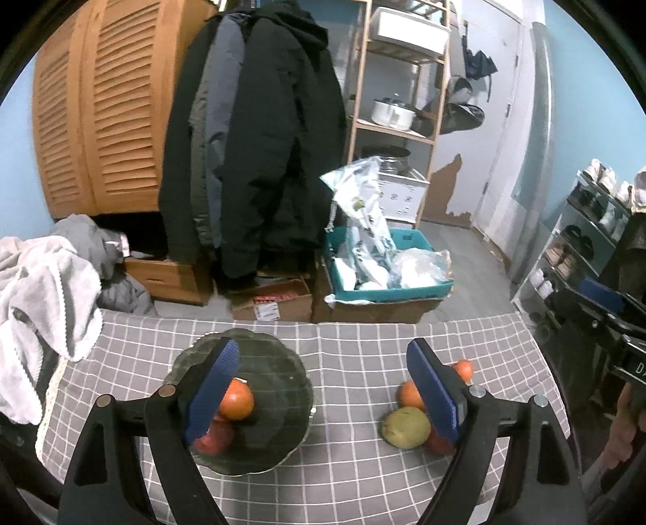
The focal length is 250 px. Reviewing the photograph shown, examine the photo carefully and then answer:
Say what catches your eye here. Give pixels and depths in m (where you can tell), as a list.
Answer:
- dark plate (283, 376): 0.386 m
- towel (45, 307)

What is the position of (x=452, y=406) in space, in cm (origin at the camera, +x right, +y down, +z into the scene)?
(4.3, 4.4, 6.4)

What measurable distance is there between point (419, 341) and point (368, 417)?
12.57 inches

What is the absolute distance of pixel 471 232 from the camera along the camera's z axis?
1.771 metres

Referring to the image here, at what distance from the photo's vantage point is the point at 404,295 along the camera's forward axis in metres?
0.630

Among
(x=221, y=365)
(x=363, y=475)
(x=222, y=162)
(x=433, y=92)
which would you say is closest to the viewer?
(x=221, y=365)

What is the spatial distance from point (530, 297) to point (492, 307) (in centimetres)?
32.1

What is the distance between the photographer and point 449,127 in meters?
0.719

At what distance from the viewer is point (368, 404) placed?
1.201ft

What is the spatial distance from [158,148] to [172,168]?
0.107 metres

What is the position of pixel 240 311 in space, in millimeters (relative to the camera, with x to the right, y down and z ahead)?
(-256, 123, 754)

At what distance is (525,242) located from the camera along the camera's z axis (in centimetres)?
118.9

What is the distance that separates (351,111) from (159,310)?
1.142 m

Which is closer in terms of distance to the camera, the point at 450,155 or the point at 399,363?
the point at 399,363

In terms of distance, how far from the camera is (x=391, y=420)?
0.309 metres

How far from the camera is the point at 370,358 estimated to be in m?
0.439

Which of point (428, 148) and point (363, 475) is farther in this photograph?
point (428, 148)

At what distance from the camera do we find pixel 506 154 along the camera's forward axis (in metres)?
1.306
